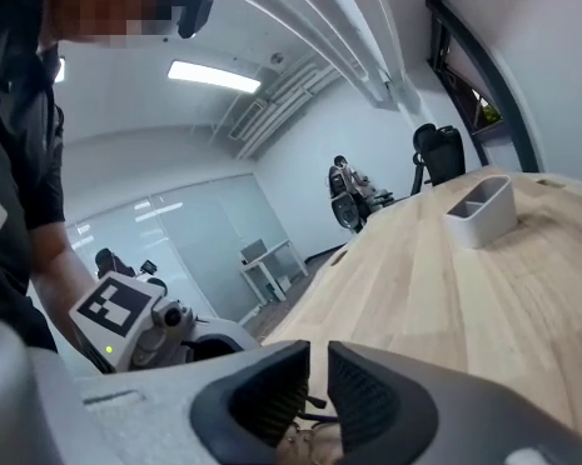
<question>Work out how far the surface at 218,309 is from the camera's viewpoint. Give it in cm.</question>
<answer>271.6 centimeters</answer>
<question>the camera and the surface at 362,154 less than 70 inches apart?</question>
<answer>nope</answer>
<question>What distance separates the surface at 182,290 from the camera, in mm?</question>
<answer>2486 millimeters</answer>
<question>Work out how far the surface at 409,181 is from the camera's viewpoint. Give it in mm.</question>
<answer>2727 millimeters</answer>
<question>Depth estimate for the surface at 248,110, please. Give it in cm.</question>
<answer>311.4 centimeters</answer>
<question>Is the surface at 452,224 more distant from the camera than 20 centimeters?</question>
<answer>yep</answer>
